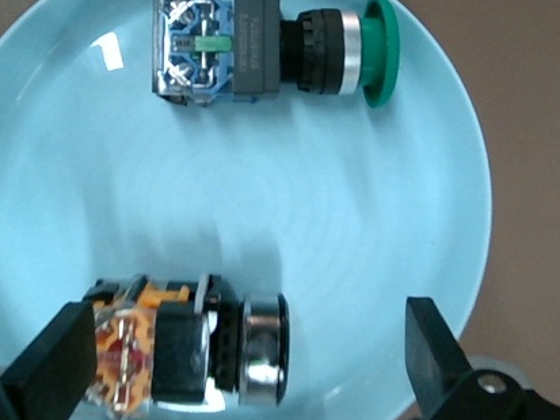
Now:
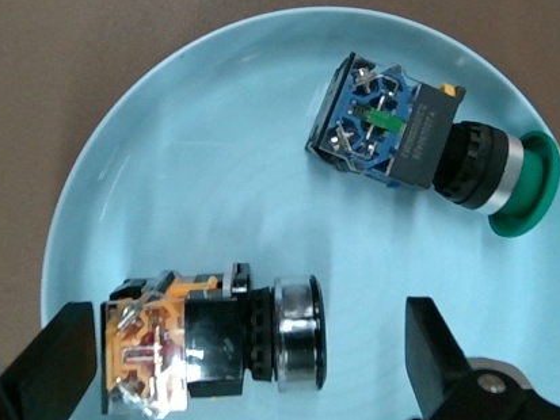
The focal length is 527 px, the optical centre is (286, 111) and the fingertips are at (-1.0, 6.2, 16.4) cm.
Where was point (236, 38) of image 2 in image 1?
[48, 19]
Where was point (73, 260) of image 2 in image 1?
out of view
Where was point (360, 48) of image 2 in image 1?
out of view
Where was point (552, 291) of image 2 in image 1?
[448, 140]
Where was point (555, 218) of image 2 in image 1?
[424, 71]
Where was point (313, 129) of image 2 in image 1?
[152, 78]
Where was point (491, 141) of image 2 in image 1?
[323, 23]
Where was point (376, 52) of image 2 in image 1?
out of view
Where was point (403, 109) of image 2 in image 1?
[226, 25]
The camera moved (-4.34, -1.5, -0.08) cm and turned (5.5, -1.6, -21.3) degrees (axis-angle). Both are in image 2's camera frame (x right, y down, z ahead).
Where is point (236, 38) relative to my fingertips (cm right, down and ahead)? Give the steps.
Same point in image 1: (48, 19)
Lens distortion: small
Corrected for the turn = (48, 19) rotated by (-5.5, 1.6, 21.3) degrees = (108, -5)
Shift in x = 108 - 236 = -128 px
Pixels from centre = 108 - 286 = -178 px
Depth = (focal length * move right - pixels from centre * move ahead) / shift = (527 * (-4.34) - (-178) * (-0.08)) / (-128) = (-2287.18 - 14.24) / (-128) = -2301.42 / (-128) = 18.0 cm
Right of the camera = (x - centre x) * depth / focal length = (236 - 286) * 18.0 / 527 = -1.7 cm
Down from the camera = (y - centre y) * depth / focal length = (38 - 111) * 18.0 / 527 = -2.5 cm
From the fingertips = (right, down, depth) - fingertips = (-1.7, -2.5, 18.0) - (-1.0, 6.2, 16.4) = (-0.7, -8.7, 1.6) cm
Would closing now pinch that exact spot? no
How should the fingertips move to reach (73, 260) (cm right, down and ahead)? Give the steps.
Same point in image 1: out of view, so can't triangulate
Depth ~ 17.1 cm
Right of the camera = (x - centre x) * depth / focal length = (73 - 286) * 17.1 / 527 = -6.9 cm
Down from the camera = (y - centre y) * depth / focal length = (260 - 111) * 17.1 / 527 = 4.8 cm
From the fingertips = (right, down, depth) - fingertips = (-6.9, 4.8, 17.1) - (-1.0, 6.2, 16.4) = (-5.9, -1.4, 0.7) cm
Would closing now pinch that exact spot? no
